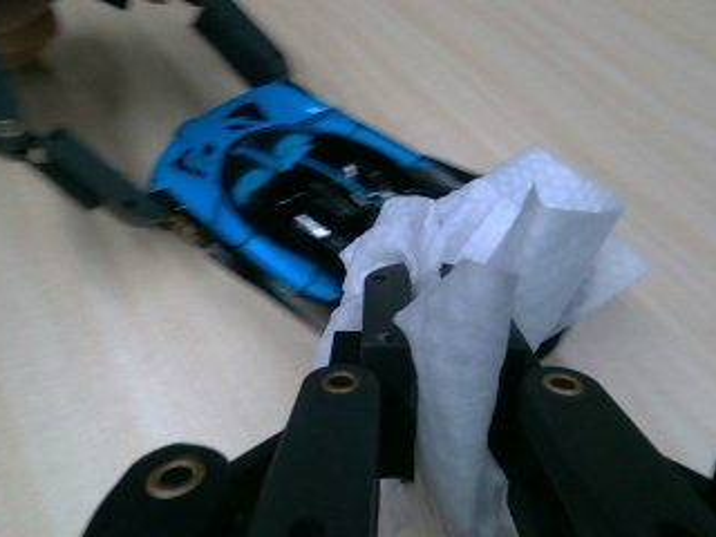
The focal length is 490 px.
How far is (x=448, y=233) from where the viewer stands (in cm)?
9.9

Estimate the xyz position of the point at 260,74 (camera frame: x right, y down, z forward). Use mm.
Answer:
(-38, -75, 189)

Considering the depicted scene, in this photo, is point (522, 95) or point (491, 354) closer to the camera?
point (491, 354)

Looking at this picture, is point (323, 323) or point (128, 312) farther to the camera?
point (128, 312)

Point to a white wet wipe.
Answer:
(493, 256)

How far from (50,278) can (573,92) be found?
0.218 meters

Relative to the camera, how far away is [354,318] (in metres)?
0.095

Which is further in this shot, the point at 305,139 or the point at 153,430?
the point at 305,139

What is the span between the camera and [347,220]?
14.6 centimetres

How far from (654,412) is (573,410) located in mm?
95

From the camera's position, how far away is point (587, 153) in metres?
0.186

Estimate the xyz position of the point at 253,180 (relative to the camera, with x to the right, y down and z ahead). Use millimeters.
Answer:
(-34, -29, 158)

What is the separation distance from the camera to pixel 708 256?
160 millimetres

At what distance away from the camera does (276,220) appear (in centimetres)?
15.0

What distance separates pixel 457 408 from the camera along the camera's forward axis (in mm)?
73

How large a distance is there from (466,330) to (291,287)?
2.93 inches

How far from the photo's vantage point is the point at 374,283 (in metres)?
0.090
